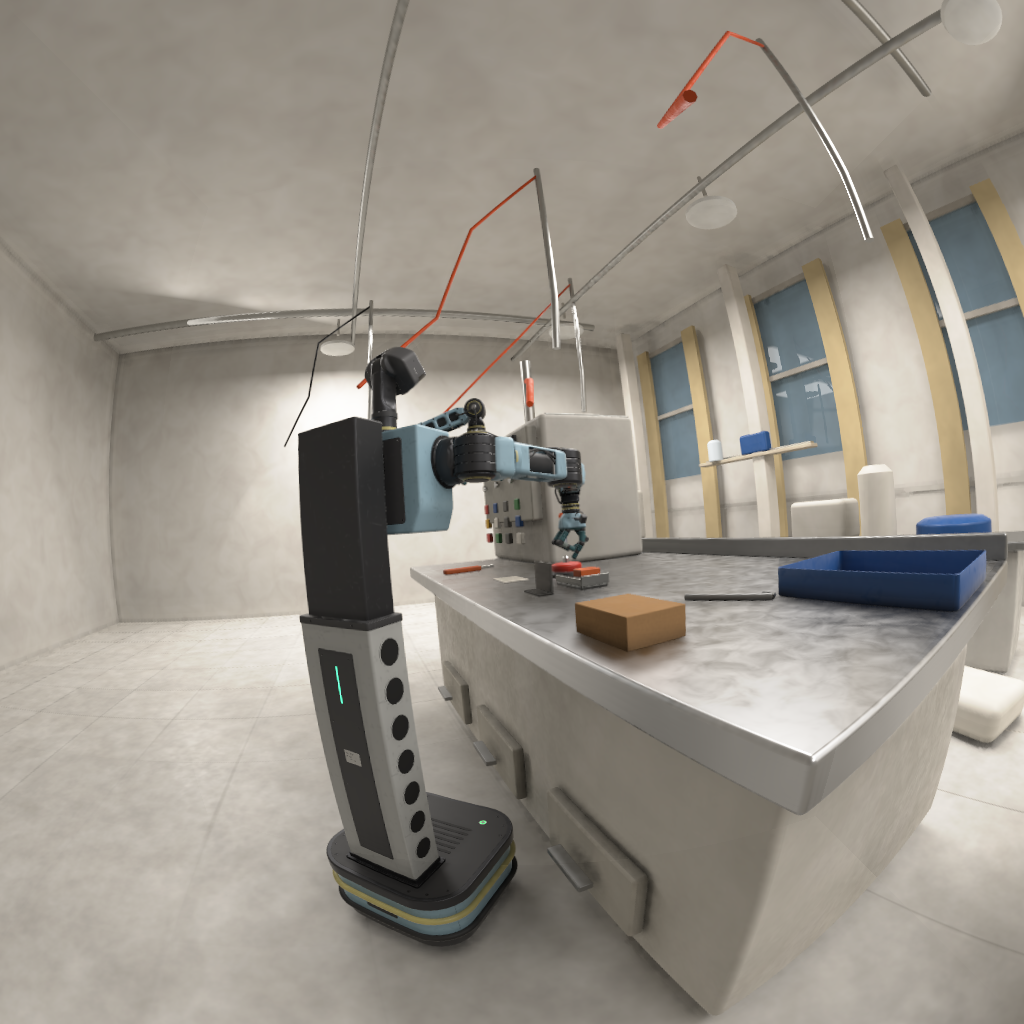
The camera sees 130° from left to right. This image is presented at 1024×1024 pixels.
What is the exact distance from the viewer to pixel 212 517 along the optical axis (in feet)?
17.616

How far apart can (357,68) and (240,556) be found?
19.112 feet

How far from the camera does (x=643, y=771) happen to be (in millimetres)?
718

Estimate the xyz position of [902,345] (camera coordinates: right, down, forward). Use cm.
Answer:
(384.1, -163.8, 302.8)

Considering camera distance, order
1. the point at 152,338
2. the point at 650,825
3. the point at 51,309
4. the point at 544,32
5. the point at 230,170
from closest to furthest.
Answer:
the point at 650,825, the point at 544,32, the point at 230,170, the point at 51,309, the point at 152,338

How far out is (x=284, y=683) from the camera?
2.893 meters

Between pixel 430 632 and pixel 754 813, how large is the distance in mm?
4298

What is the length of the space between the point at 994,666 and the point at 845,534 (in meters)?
1.434

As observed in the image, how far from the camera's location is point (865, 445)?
143.31 inches

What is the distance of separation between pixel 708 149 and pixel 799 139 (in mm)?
859

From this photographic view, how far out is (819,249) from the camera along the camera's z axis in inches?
144.63

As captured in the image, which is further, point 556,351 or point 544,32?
point 556,351

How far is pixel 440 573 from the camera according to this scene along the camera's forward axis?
221.2cm

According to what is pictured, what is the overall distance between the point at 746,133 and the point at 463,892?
15.675 feet

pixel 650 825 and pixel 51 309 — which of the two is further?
pixel 51 309

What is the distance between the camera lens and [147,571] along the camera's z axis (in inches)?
194.95

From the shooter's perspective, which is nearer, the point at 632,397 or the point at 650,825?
the point at 650,825

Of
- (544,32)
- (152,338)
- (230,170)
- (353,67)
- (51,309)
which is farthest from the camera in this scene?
(152,338)

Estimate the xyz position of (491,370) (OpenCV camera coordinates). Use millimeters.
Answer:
(-326, -2250, 6914)

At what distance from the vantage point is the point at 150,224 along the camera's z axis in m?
2.635

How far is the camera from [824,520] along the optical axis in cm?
269.2

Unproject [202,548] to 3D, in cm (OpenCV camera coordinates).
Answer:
(-436.2, 51.4, 529.3)

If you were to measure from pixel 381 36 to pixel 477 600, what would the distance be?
3.285 m
